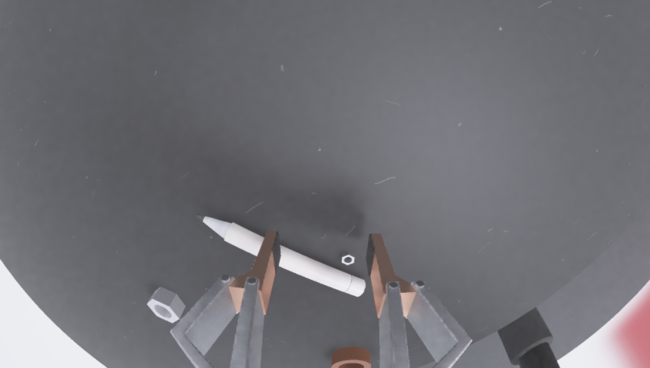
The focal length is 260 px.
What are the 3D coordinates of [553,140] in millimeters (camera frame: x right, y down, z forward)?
(187, -35, 155)

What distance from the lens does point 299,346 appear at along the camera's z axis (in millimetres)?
278

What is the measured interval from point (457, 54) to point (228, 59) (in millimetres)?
145

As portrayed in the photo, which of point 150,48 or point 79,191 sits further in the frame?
point 79,191

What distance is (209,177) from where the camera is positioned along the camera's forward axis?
18.1 cm

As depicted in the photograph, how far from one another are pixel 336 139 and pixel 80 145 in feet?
0.795

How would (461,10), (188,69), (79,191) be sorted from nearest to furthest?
1. (461,10)
2. (188,69)
3. (79,191)

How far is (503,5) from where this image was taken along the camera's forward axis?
117 millimetres

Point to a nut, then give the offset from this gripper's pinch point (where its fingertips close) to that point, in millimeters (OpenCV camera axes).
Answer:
(349,260), offset (21, 20, 29)

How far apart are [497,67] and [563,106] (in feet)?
0.253

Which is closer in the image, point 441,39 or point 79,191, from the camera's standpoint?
point 441,39

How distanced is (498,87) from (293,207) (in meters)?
0.170

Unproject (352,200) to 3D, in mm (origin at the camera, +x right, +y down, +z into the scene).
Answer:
(19, 12, 185)

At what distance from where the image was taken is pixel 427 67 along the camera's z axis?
142 mm

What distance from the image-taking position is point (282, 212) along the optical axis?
192mm

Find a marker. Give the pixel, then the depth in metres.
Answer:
(287, 257), 0.194 metres

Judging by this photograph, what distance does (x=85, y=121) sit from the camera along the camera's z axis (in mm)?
161

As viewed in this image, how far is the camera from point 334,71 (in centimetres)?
14.7

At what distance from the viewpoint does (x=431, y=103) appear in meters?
0.152
